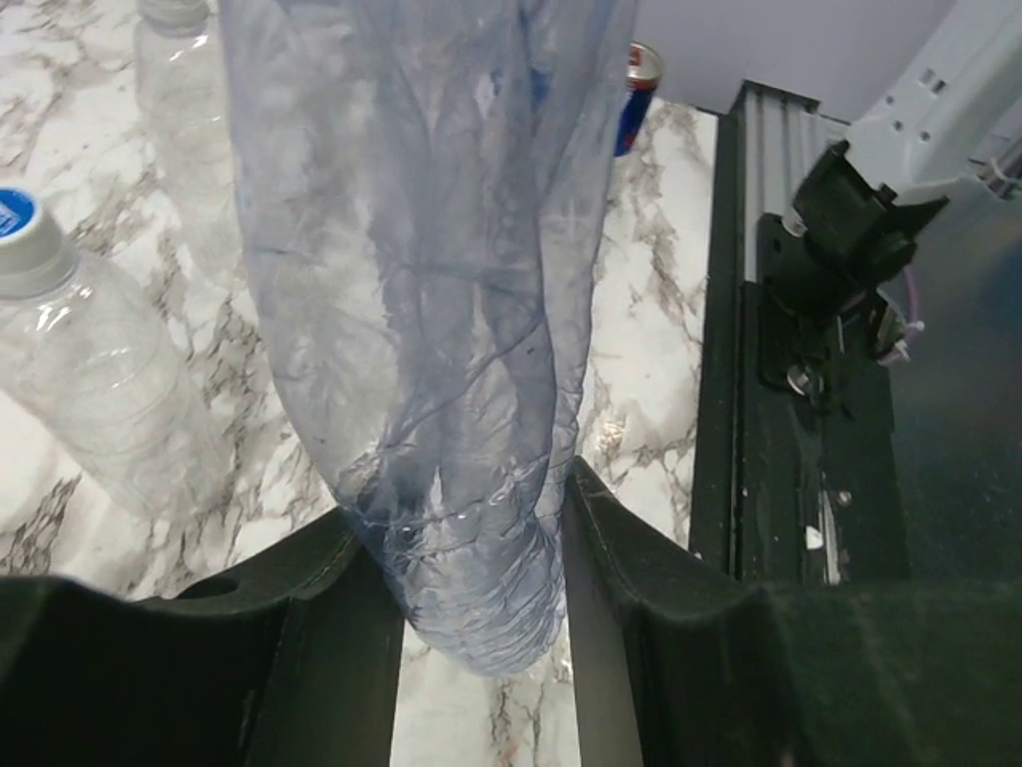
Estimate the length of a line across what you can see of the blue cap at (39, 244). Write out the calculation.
Real span ≈ 3.3 cm
Edges: (39, 200), (39, 296)
Span in pixels = 296 - 200 = 96 px
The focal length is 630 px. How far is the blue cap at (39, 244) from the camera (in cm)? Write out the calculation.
Distance from the camera = focal length × real span / span in pixels = 630 × 3.3 / 96 = 21.7 cm
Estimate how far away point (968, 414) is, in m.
0.52
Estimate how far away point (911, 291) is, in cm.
57.4
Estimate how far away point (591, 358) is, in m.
0.48
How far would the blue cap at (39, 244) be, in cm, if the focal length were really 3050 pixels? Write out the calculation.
Distance from the camera = focal length × real span / span in pixels = 3050 × 3.3 / 96 = 104.8 cm
